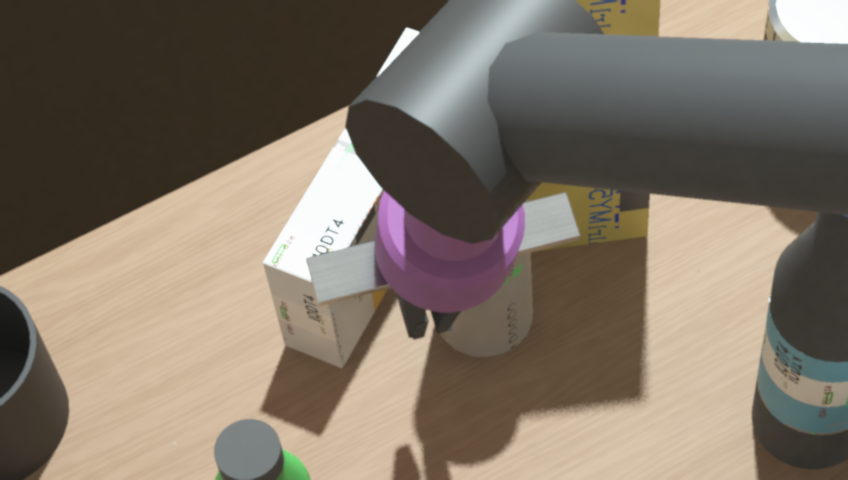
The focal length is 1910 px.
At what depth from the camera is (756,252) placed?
106.1 centimetres

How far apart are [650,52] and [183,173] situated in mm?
984

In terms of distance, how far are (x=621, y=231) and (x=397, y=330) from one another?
13.6 centimetres

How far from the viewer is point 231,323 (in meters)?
1.060

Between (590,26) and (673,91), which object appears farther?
(590,26)

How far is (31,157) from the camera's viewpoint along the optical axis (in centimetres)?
145.0

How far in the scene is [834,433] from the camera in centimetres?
95.5

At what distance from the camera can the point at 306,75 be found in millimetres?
1547

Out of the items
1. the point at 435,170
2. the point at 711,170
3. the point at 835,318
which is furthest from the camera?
the point at 835,318

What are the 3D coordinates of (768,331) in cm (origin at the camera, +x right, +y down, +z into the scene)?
(16.6, 4.4, 92.0)

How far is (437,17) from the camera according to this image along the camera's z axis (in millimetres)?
685

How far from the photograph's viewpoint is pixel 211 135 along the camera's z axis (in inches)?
60.73

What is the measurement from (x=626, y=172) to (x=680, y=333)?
43.0 centimetres

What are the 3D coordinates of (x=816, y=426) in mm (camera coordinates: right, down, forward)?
(194, 92, 948)

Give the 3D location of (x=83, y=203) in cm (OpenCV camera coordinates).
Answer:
(-27.1, -2.9, 152.4)

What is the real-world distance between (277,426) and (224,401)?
34 mm

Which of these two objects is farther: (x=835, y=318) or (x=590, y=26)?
(x=835, y=318)

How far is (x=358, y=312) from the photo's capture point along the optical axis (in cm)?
103.1

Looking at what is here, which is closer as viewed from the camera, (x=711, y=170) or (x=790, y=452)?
(x=711, y=170)

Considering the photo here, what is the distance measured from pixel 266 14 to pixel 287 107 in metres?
0.120

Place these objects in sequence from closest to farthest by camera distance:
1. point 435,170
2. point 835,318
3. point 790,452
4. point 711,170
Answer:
1. point 711,170
2. point 435,170
3. point 835,318
4. point 790,452

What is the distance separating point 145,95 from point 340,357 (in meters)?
0.497

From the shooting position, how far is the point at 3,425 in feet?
3.181
